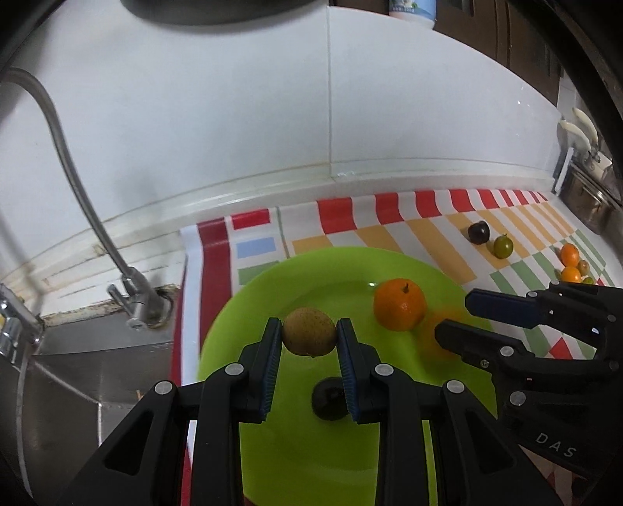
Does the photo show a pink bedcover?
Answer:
no
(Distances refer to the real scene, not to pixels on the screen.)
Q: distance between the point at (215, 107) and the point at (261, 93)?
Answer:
Somewhere around 1.8 inches.
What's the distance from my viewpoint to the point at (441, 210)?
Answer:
11.6 inches or so.
